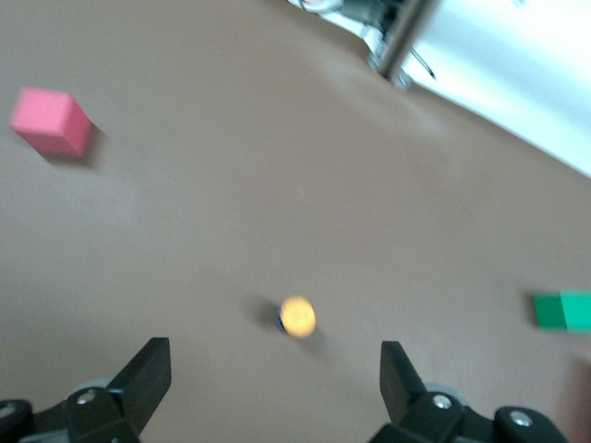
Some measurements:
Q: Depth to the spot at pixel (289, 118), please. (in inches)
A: 22.1 in from the camera.
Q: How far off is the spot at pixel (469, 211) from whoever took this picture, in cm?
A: Roughly 55.2 cm from the viewpoint.
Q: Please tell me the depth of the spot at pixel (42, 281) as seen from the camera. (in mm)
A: That's 444 mm.
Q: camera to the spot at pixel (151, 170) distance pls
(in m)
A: About 0.507 m.
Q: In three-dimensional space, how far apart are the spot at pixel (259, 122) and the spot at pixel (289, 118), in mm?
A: ~47 mm
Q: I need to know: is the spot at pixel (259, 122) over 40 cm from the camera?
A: yes
